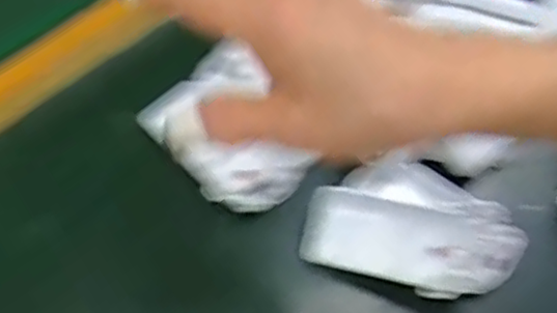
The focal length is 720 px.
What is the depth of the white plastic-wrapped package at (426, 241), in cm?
41.0
